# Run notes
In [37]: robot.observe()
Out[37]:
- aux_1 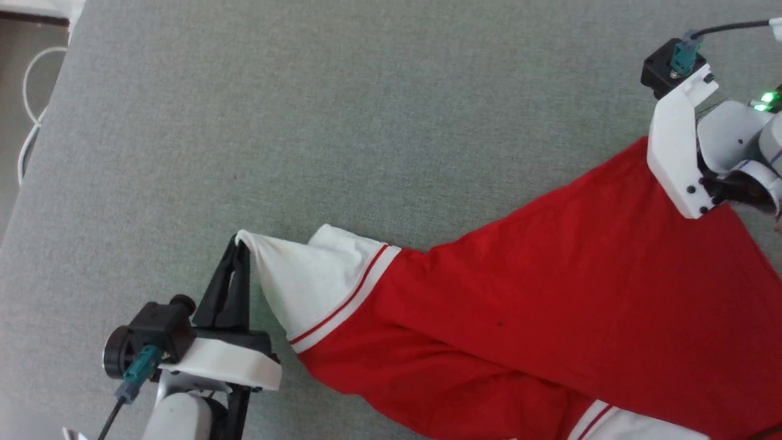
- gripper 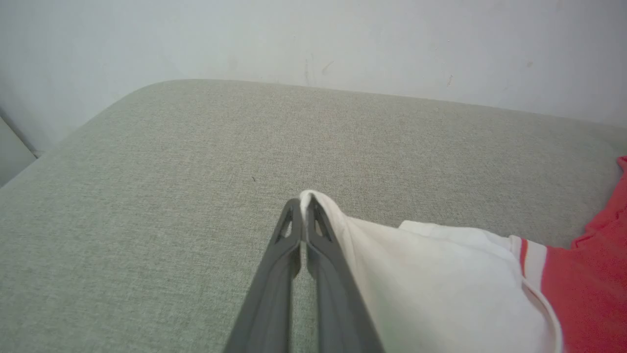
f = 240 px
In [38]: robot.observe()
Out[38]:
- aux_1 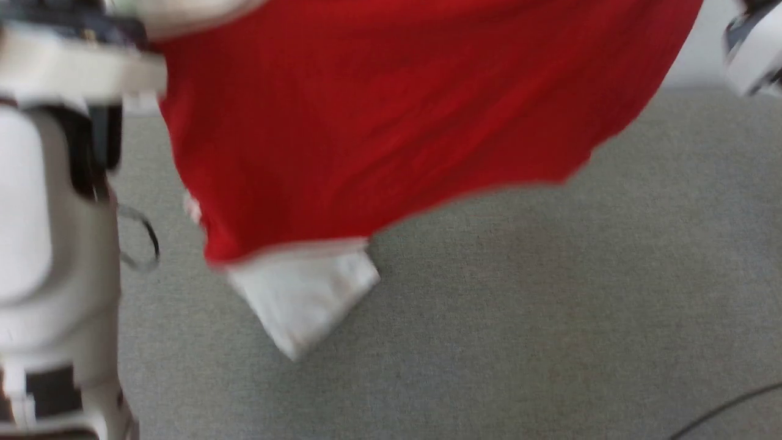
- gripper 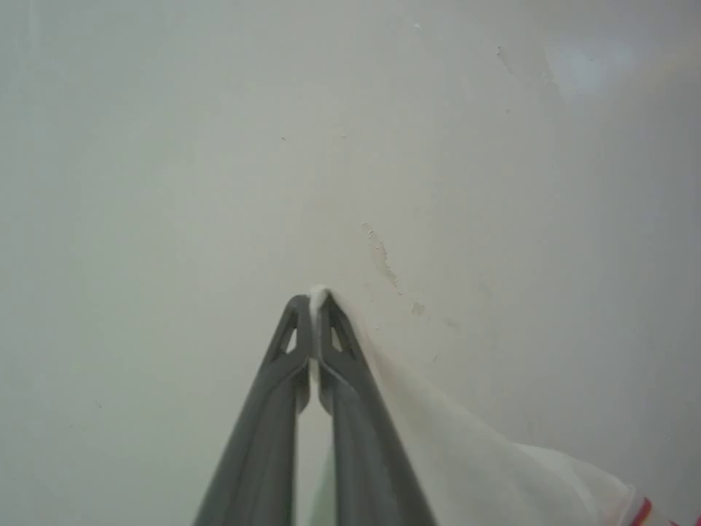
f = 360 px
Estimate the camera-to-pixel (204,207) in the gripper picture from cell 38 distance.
39.4 centimeters

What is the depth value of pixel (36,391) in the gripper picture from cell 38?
32.4 centimeters

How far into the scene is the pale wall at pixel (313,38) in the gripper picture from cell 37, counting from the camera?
41.7 centimeters

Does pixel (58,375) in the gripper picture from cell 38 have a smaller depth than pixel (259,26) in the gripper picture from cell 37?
Yes

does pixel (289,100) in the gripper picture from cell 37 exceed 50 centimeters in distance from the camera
No

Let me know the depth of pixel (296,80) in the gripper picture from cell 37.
47.1 centimeters

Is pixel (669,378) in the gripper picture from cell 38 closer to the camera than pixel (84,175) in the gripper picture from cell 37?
No

